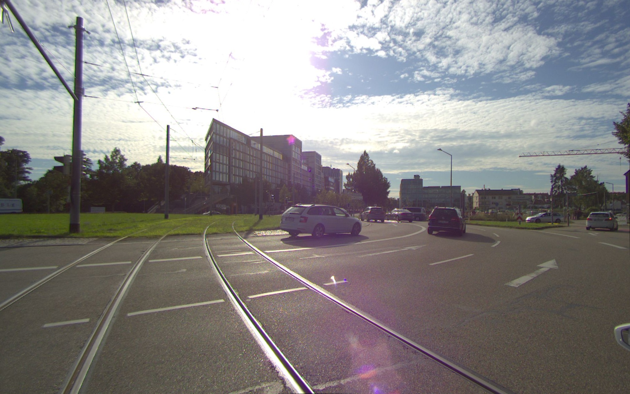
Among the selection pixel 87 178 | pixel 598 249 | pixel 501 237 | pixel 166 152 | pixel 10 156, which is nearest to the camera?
pixel 598 249

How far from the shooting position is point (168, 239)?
11.9 m

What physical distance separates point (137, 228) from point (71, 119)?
531 cm

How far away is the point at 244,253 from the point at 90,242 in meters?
5.46

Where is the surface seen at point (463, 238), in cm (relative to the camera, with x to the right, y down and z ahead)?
(650, 166, 1435)

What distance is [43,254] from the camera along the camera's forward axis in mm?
8354

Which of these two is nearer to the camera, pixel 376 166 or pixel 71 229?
pixel 71 229

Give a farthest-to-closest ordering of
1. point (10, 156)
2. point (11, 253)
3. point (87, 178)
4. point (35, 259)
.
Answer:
point (10, 156)
point (87, 178)
point (11, 253)
point (35, 259)

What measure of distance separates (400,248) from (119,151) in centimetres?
7231

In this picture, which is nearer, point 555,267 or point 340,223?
point 555,267

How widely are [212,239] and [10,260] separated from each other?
566cm

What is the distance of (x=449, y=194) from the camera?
160 ft

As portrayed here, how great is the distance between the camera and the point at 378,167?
75.8 m

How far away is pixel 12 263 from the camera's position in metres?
7.29

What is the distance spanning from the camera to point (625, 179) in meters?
69.1

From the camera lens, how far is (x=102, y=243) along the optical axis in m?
10.4

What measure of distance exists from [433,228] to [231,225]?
11386 mm

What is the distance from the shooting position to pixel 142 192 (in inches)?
2742

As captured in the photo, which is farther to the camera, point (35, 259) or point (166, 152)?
point (166, 152)

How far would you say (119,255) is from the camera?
8.39 metres

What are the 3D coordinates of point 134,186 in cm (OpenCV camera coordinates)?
(-3742, -241, 6606)

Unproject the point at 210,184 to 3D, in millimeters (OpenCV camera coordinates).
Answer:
(-15993, -2172, 48352)

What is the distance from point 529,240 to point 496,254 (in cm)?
606
